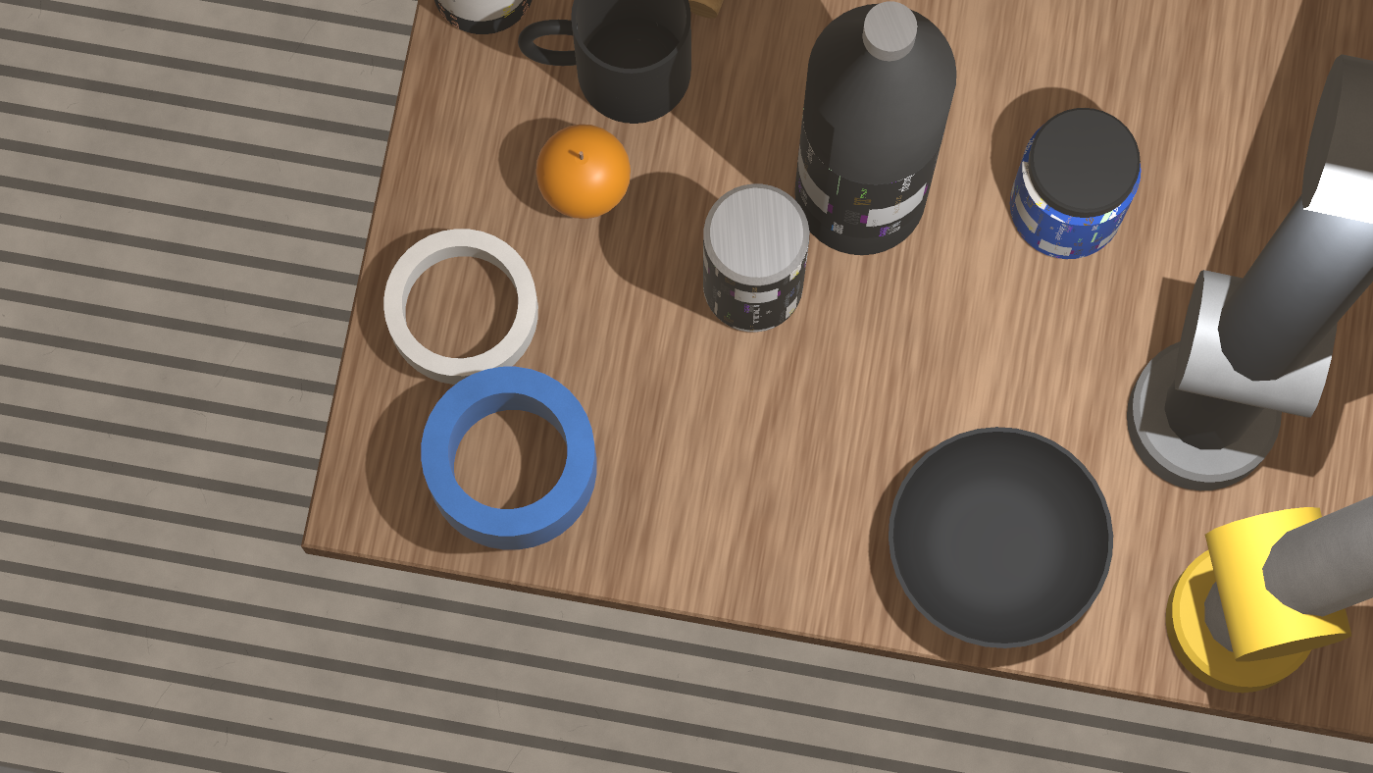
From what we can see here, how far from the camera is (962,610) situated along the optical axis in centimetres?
189.2

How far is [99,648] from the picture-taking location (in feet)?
8.314

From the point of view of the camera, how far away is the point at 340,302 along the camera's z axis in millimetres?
2606

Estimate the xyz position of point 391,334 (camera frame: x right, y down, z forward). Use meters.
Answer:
(-0.192, -0.034, 1.922)

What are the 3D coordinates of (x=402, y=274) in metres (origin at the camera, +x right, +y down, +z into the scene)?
(-0.186, -0.073, 1.931)

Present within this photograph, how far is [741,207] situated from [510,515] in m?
0.244

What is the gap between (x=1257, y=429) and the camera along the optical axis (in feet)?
6.214

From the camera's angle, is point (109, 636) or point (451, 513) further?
point (109, 636)

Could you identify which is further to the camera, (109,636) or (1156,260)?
(109,636)

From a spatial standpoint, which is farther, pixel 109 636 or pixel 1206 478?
pixel 109 636

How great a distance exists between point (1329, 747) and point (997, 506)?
726 millimetres

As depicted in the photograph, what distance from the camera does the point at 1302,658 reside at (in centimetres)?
186.1

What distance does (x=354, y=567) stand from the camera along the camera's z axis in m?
2.550

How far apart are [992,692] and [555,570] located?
719 mm

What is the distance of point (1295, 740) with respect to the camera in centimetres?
251.3

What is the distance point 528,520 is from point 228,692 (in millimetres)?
740

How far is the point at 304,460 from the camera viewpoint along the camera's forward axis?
2.573 m
